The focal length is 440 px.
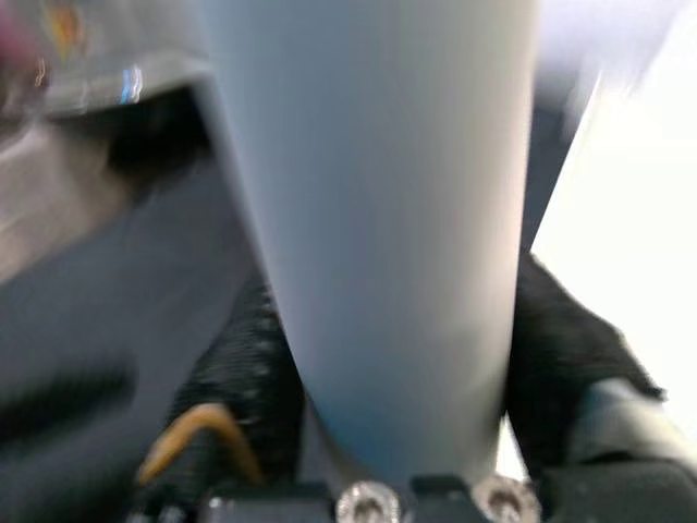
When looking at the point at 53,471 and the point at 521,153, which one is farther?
the point at 53,471

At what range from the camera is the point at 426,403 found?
6.0 centimetres

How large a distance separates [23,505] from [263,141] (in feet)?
0.73

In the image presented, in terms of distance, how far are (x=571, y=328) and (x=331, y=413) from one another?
0.04 meters

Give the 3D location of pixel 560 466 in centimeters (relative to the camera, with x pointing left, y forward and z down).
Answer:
(-2.9, 6.2, 2.9)

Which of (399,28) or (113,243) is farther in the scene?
(113,243)

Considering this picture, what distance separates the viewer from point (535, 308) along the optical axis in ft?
0.22

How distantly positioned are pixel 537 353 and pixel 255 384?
0.132 ft

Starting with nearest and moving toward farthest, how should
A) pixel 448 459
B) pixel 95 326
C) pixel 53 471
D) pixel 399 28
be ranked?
pixel 399 28 → pixel 448 459 → pixel 53 471 → pixel 95 326

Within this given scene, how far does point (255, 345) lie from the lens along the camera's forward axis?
0.06 m

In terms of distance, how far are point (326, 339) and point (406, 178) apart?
0.075ft

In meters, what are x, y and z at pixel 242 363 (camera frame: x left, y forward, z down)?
(0.016, 0.062, 0.015)

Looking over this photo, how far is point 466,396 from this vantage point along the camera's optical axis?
0.06 meters

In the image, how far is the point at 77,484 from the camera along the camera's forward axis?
0.641 ft

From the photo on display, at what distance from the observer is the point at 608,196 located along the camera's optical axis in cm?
31.5

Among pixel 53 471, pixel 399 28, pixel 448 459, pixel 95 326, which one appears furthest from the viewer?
pixel 95 326

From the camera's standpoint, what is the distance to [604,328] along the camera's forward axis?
62 millimetres

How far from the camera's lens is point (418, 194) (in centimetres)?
5.6

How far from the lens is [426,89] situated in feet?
0.17

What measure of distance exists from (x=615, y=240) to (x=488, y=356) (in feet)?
0.85

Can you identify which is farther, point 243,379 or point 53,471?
point 53,471

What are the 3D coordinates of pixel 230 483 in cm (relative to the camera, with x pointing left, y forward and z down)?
(1.8, 6.2, 3.2)
